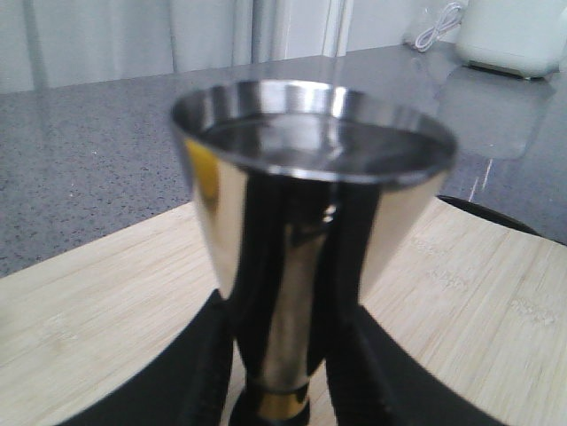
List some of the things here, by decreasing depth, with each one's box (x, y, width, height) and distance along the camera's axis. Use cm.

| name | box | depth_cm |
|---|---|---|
| white electric appliance | [456, 0, 111, 78] | 81.7 |
| wooden cutting board | [0, 200, 567, 226] | 21.8 |

